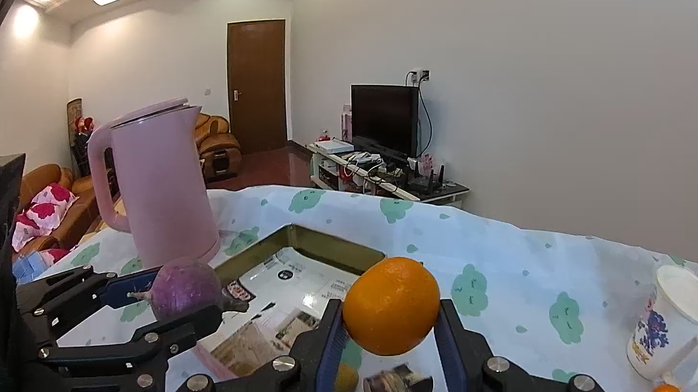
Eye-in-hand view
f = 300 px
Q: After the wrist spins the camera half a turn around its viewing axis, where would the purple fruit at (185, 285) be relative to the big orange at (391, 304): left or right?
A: Right
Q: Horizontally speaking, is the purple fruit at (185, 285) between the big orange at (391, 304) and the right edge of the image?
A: No
